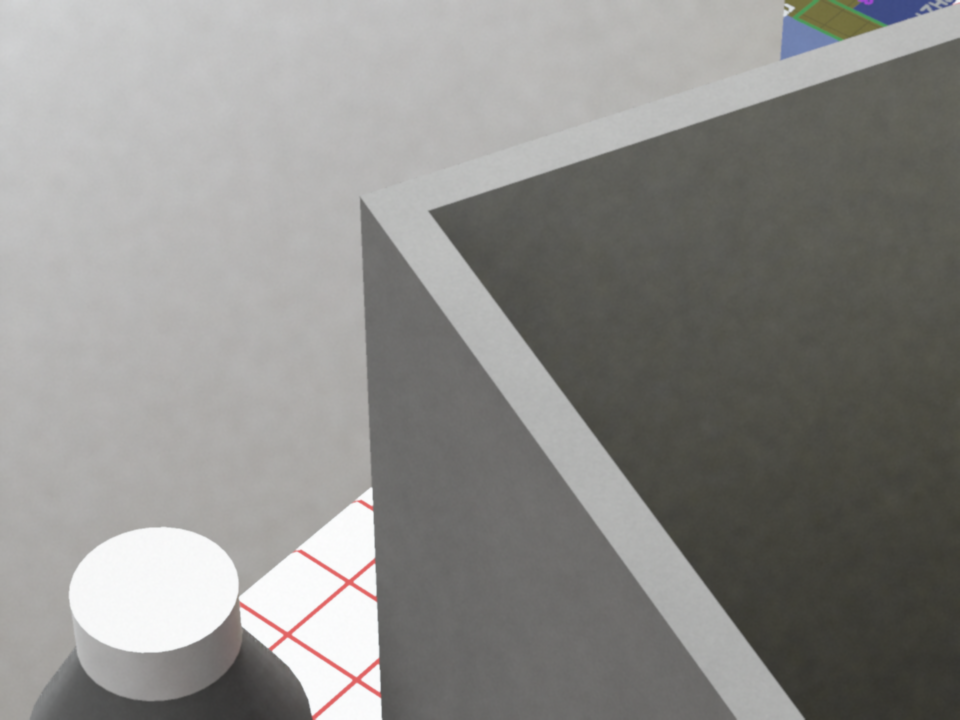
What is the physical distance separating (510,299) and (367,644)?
0.22 metres

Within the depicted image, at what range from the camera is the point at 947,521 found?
61.8 centimetres

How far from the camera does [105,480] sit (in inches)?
47.20

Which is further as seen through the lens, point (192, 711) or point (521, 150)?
point (192, 711)

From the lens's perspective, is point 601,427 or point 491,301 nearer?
point 491,301

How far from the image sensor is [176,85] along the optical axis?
1121 mm

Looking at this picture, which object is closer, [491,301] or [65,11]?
[491,301]

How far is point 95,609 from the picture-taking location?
22.16 inches

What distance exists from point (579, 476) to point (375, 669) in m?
0.27

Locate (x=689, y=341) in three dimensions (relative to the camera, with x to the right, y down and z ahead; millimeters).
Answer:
(36, -3, 548)

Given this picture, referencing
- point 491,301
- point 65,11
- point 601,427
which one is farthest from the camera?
point 65,11

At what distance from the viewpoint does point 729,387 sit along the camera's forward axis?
561mm

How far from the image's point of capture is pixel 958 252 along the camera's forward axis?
0.57 meters

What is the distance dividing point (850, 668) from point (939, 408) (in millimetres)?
68

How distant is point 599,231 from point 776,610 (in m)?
0.12

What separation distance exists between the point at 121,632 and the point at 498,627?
0.09 meters

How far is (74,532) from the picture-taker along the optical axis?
1.20 metres

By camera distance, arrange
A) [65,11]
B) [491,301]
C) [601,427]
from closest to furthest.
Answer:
1. [491,301]
2. [601,427]
3. [65,11]

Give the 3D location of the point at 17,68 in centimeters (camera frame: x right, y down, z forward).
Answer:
(-15.2, -9.6, 104.8)

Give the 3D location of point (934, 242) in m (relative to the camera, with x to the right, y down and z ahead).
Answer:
(0.080, -0.021, 0.561)

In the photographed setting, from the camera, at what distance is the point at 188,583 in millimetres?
567

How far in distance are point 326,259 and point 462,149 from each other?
83 mm

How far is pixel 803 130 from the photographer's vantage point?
20.75 inches
